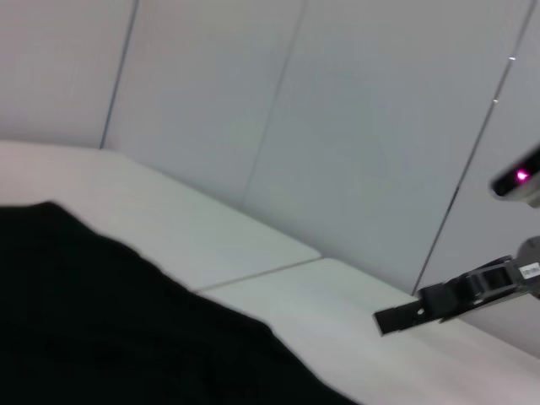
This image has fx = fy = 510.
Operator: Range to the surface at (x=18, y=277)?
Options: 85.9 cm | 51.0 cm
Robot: 51.0 cm
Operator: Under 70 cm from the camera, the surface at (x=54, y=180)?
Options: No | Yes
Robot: No
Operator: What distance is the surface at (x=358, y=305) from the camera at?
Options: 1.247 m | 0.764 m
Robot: 0.764 m
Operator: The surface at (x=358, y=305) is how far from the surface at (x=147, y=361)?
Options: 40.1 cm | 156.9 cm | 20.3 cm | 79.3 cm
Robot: 40.1 cm
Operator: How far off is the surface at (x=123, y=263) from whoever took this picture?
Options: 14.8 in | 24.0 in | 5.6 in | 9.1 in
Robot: 24.0 in
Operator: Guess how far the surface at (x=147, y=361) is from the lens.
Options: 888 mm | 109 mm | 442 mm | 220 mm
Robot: 442 mm
